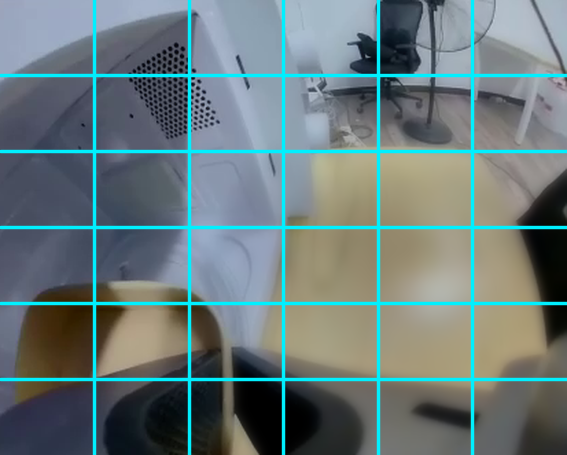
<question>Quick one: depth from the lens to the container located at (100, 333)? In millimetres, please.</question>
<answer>About 101 millimetres</answer>
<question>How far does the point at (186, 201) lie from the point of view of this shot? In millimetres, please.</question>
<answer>About 195 millimetres</answer>
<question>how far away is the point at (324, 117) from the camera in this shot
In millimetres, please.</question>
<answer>About 204 millimetres</answer>
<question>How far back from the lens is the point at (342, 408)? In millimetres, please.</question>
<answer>About 53 millimetres</answer>
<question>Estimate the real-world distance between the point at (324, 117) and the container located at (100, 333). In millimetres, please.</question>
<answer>About 276 millimetres</answer>
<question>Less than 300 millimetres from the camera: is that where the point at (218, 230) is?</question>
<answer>Yes</answer>
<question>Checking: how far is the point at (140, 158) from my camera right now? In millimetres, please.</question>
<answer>About 157 millimetres</answer>
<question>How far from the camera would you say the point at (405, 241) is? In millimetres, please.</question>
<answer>About 232 millimetres</answer>
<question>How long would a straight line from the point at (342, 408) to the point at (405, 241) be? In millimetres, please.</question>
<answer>About 218 millimetres</answer>
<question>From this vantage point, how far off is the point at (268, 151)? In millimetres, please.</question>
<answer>About 181 millimetres</answer>
